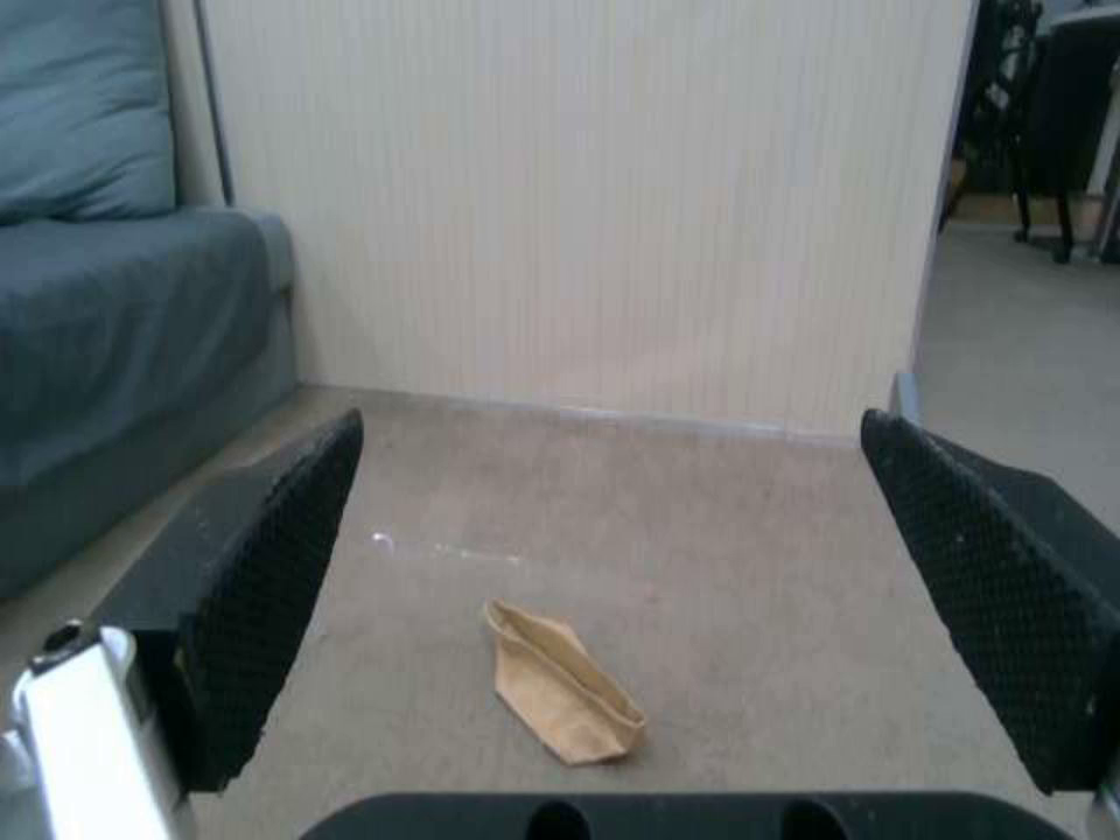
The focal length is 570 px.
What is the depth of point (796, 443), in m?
1.074
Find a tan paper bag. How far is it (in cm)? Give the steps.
Pixel: (560, 679)
Edges: (485, 609), (620, 759)
Span in pixels = sqrt((620 - 485)^2 + (759 - 609)^2) = 202 px
Actual span ≈ 21.0 cm
Depth = focal length * actual span / span in pixels = 570 * 21.0 / 202 = 59.3 cm
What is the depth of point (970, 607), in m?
0.093
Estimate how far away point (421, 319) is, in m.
1.171
